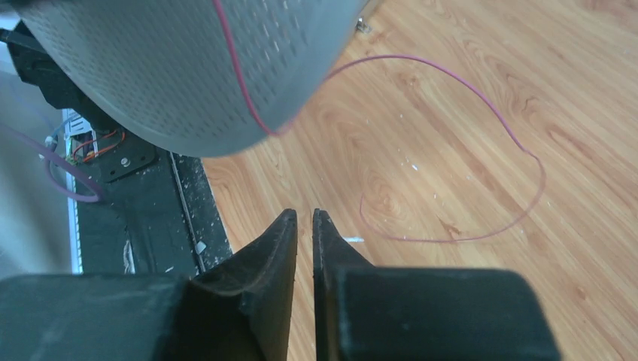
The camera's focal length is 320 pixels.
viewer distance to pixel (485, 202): 316 mm
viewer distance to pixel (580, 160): 320 mm
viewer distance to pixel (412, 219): 319 mm
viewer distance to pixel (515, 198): 313 mm
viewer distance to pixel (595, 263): 276 mm
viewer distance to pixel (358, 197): 339 mm
